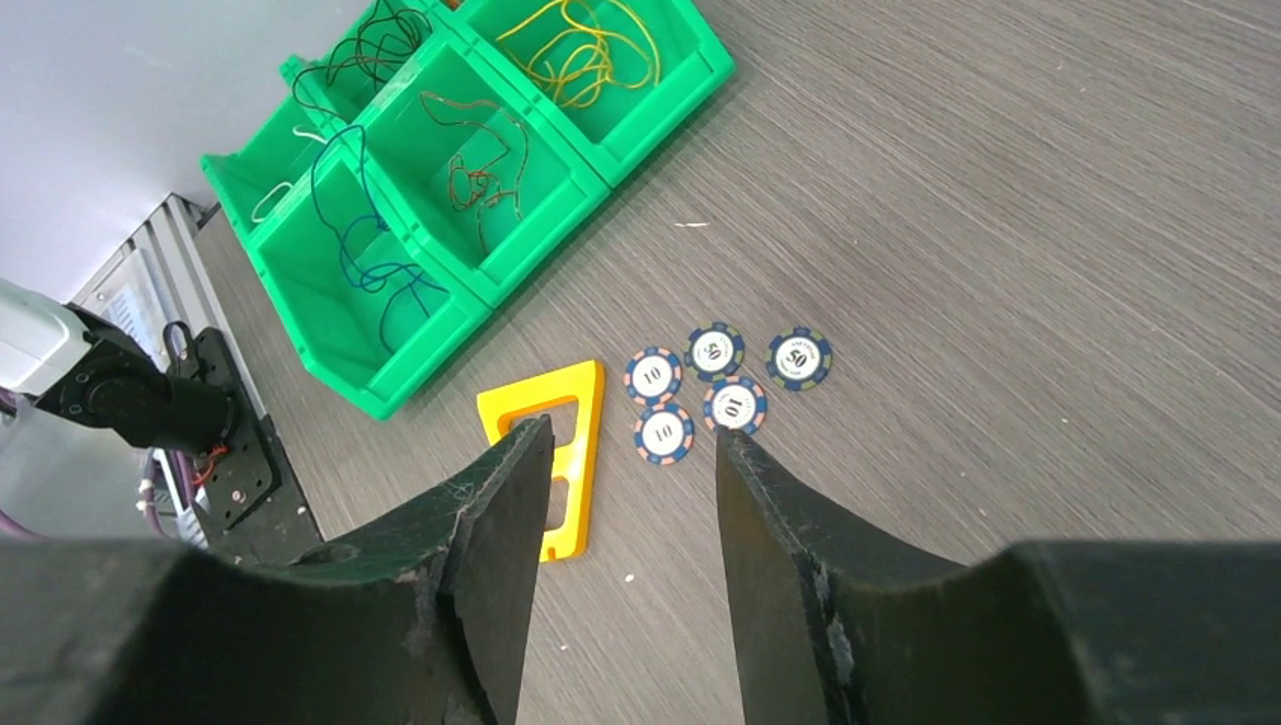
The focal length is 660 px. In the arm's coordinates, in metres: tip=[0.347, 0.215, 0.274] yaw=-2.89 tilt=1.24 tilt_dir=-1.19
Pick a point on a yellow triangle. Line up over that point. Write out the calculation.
Yellow triangle: pixel (571, 384)
Where the gripper would land: (801, 532)
Offset right in the image: about -0.144 m
Offset up in the image: about 0.102 m
Image right, in the arm's axes = (cos(yaw), sin(yaw)) = (cos(-2.89), sin(-2.89)) = (-0.969, -0.249)
Image up, in the arm's axes = (-sin(yaw), cos(yaw)) = (0.249, -0.969)
Move = offset right * image right + offset up * image up = -0.144 * (-0.969, -0.249) + 0.102 * (0.249, -0.969) = (0.165, -0.063) m
New position = tip + move = (0.347, 0.215) + (0.165, -0.063) = (0.512, 0.152) m
Length of the move = sqrt(0.165^2 + (-0.063)^2) = 0.177 m
Lined up to begin with (within 0.02 m)? 0.177 >= 0.02, so no
